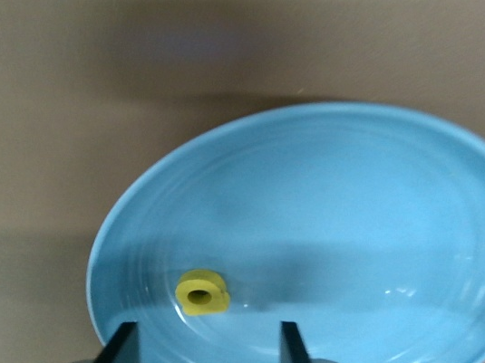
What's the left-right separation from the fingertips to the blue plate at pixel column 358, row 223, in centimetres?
Maybe 6.9 centimetres to the right.
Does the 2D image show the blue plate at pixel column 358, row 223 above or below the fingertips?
The blue plate at pixel column 358, row 223 appears above the fingertips in the 2D image.
